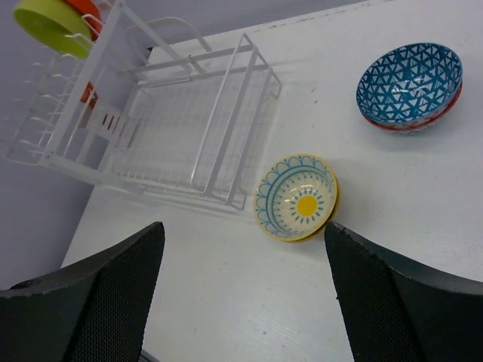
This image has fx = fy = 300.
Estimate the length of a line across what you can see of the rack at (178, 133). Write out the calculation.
Physical size ≈ 34.0 cm
Opposite edges: (124, 189), (172, 17)
Apparent size = √((172 - 124)² + (189 - 17)²) = 179 px
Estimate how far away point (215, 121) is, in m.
0.620
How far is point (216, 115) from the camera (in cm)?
62.6
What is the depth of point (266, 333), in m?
0.415
